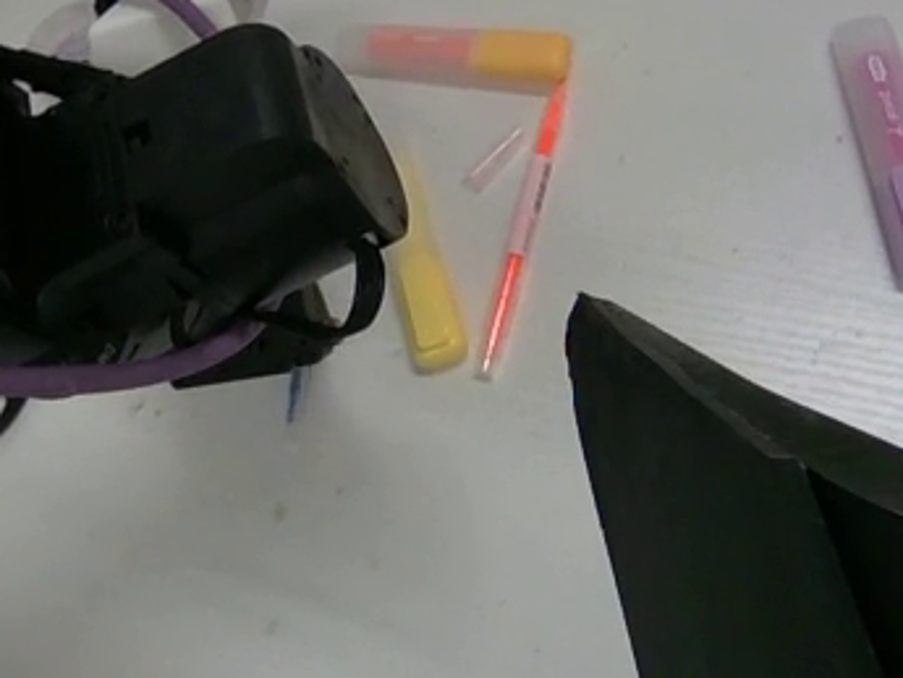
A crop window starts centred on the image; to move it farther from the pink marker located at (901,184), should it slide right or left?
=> left
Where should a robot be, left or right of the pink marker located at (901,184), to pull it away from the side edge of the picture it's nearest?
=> left
